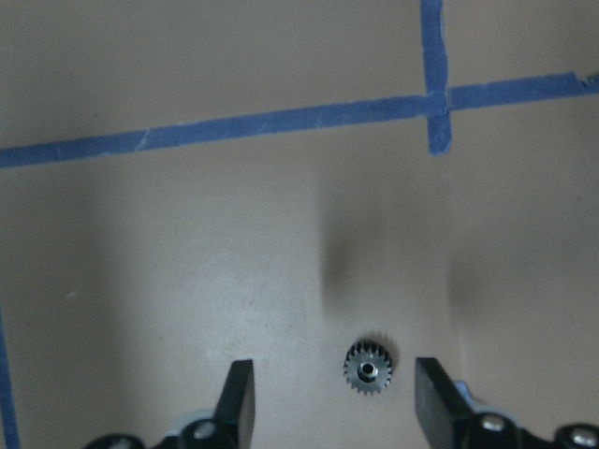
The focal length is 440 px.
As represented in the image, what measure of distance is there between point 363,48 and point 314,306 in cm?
11.9

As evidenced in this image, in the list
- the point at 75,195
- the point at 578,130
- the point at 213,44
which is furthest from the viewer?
the point at 75,195

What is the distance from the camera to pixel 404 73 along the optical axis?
0.19 meters

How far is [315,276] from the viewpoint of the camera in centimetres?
20.5

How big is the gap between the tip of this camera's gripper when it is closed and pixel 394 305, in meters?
0.05

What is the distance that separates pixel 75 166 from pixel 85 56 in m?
0.06

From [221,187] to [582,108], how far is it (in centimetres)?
16.0

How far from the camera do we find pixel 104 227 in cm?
22.2

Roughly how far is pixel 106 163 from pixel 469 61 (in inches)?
6.96

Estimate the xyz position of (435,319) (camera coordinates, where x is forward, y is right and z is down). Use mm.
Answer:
(196, 61, 43)

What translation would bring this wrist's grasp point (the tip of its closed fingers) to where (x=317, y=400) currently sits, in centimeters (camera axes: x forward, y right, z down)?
(5.0, -0.4, 2.7)

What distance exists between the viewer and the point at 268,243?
0.680 ft

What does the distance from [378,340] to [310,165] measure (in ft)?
0.29

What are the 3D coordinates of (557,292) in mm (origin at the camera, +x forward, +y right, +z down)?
(186, 110, 29)

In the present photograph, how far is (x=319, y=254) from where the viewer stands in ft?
0.67

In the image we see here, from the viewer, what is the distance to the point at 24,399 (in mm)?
241

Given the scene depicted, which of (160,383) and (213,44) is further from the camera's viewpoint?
(160,383)

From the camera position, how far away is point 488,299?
192 millimetres

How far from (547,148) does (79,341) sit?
246mm

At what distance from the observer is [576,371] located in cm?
18.8

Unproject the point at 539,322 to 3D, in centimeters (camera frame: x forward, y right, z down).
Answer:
(18.9, 10.3, 4.2)

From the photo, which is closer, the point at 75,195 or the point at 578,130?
the point at 578,130

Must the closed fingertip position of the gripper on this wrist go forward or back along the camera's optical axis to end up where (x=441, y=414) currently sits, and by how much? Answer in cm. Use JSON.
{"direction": "back", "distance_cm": 3.5}

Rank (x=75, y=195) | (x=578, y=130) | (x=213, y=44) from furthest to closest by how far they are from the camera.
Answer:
(x=75, y=195) > (x=213, y=44) > (x=578, y=130)

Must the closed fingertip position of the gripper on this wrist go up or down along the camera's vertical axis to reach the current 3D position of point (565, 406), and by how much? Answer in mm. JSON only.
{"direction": "down", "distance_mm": 22}

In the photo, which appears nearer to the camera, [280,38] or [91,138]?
[280,38]

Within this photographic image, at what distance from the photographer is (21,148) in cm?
22.7
